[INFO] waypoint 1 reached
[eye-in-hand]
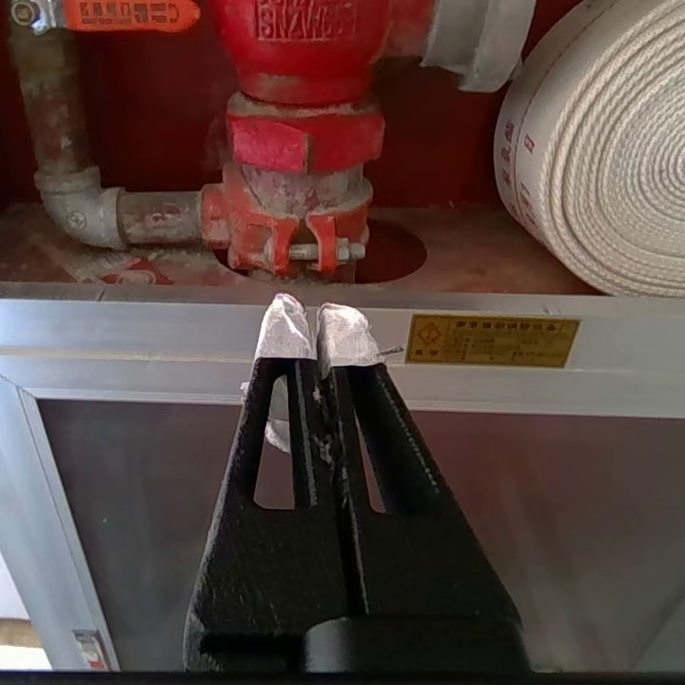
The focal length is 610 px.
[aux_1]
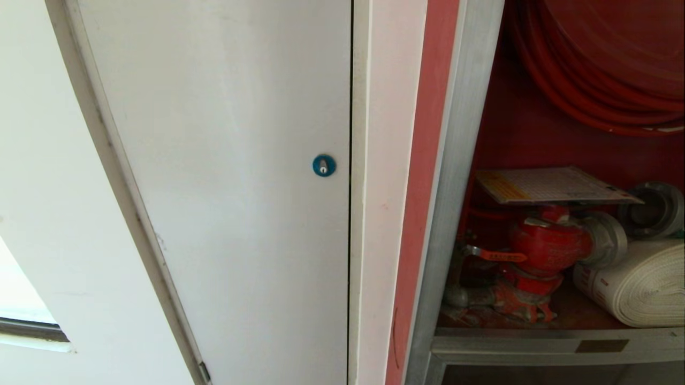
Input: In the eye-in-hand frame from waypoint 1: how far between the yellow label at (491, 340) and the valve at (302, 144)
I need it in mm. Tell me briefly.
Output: approx 153 millimetres
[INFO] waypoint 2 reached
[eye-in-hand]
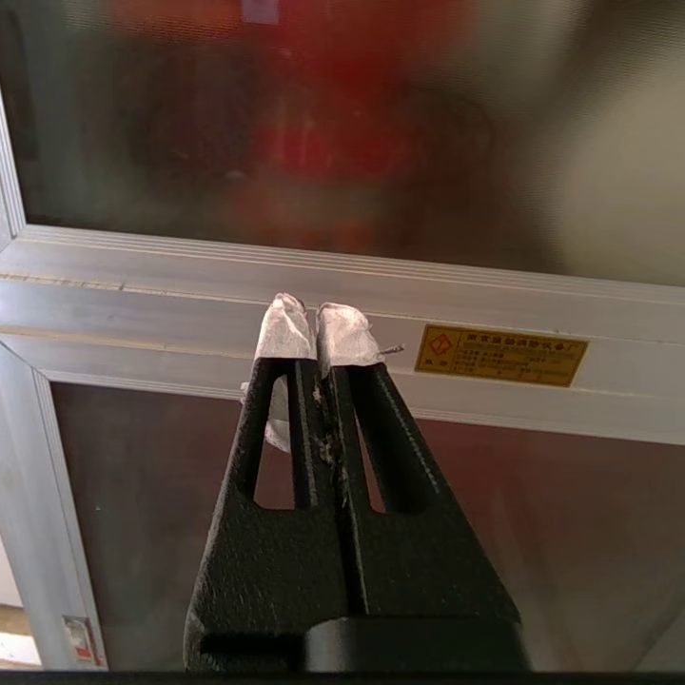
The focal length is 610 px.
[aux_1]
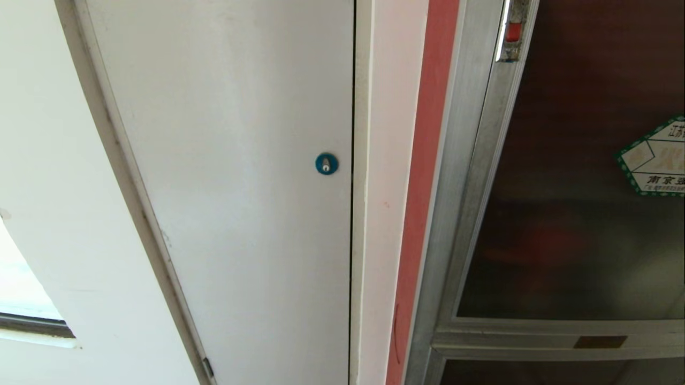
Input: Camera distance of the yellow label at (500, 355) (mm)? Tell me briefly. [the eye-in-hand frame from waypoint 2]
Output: Looks like 353 millimetres.
